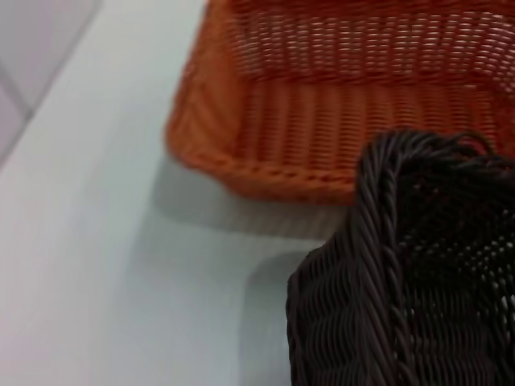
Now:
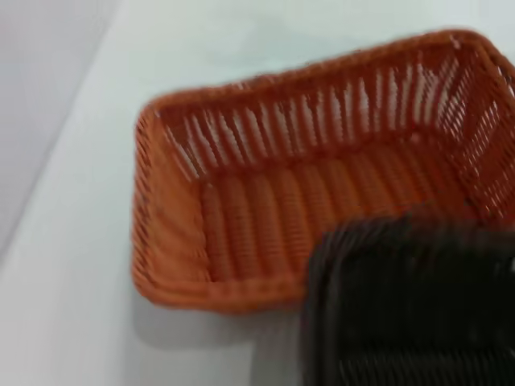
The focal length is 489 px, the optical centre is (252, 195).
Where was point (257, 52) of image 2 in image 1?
out of view
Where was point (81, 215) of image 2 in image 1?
[133, 62]
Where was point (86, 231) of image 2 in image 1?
[136, 76]
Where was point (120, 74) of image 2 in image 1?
out of view
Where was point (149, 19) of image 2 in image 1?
out of view
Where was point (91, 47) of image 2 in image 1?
out of view
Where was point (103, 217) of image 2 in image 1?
[152, 66]
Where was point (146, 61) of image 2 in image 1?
out of view
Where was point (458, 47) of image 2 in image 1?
out of view
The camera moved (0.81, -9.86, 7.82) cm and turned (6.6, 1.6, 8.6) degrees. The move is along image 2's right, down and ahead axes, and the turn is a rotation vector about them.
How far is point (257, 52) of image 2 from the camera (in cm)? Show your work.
In image 1: out of view, so can't triangulate
Depth ≈ 73.4 cm
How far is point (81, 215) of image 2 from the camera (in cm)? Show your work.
In image 1: (133, 62)
Lens distortion: small
With the camera's turn undone = (133, 62) rotated by (-6.6, -1.6, -8.6) degrees = (107, 140)
Parallax in y = 140 − 215 = -75 px
Pixels from centre = 140 − 195 = -55 px
Depth = (focal length × move down − pixels from centre × move ahead) ÷ parallax = (489 × (-9.86) − (-55) × 7.82) ÷ (-75) = (-4821.54 − (-430.1)) ÷ (-75) = -4391.44 ÷ (-75) = 58.6 cm
